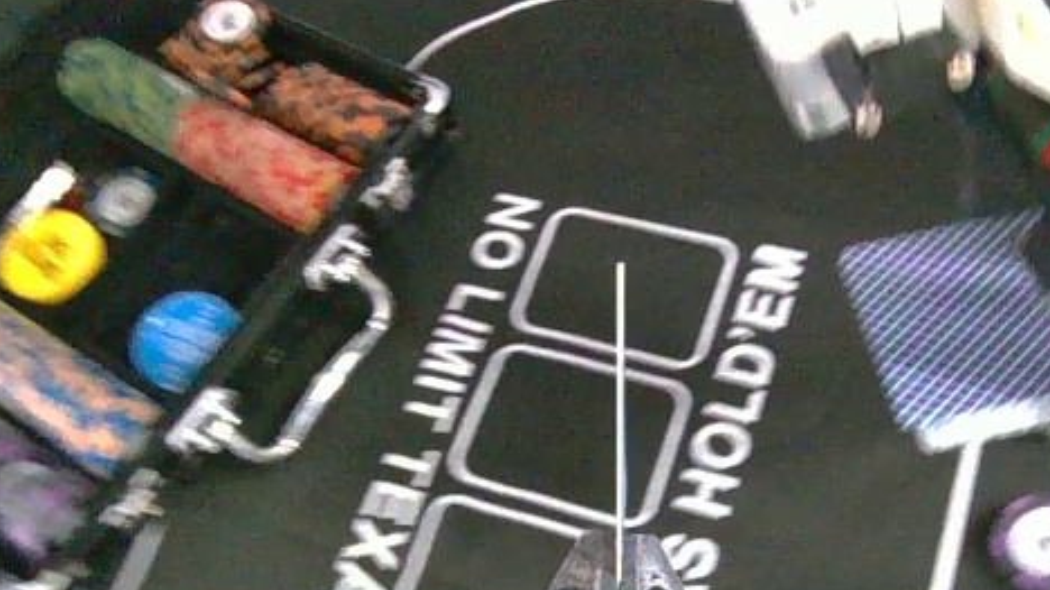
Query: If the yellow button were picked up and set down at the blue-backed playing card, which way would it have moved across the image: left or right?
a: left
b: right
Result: b
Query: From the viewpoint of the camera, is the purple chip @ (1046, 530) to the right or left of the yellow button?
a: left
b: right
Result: b
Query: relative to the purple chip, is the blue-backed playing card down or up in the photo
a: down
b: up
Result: b
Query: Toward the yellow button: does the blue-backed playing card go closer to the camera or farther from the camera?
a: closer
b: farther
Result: b
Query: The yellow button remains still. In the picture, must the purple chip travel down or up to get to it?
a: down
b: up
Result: b
